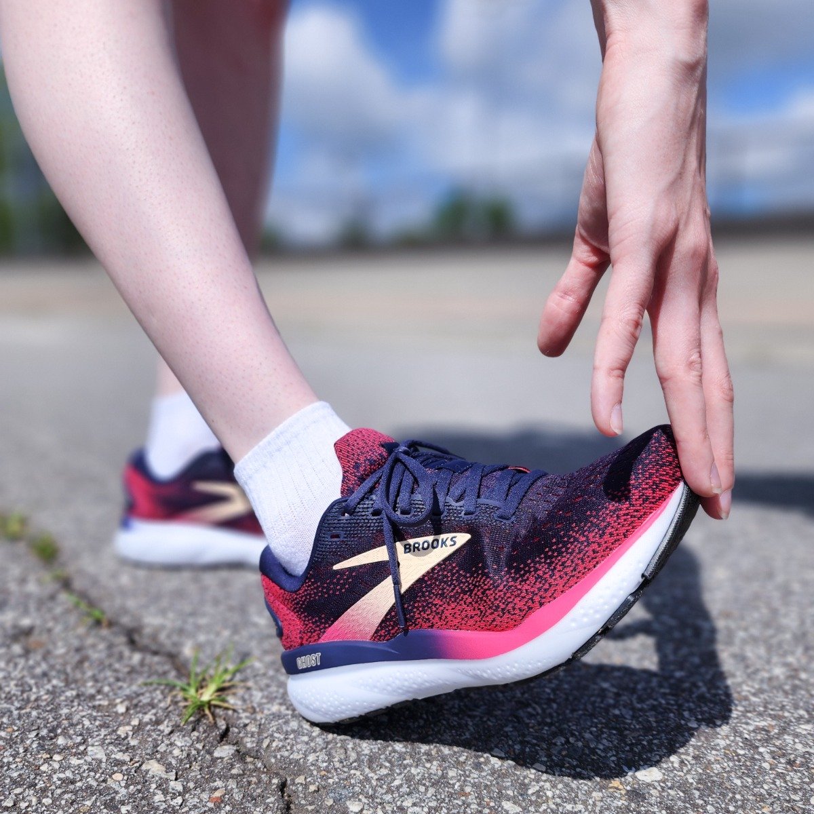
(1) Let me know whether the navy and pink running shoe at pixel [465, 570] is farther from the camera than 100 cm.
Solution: Nope.
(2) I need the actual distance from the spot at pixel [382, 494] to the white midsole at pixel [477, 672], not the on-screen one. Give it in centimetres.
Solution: Approximately 11.8 cm.
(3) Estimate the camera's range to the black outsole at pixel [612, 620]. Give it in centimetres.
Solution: Approximately 65.3 cm.
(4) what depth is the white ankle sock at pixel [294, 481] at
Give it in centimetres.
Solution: Approximately 72.7 cm.
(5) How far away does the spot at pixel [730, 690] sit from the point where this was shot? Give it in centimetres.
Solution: Approximately 77.6 cm.
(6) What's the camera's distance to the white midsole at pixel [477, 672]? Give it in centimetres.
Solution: Approximately 67.8 cm.
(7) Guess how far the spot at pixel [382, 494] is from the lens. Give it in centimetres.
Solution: Approximately 70.7 cm.
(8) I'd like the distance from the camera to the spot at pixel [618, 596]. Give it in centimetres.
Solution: Approximately 65.0 cm.
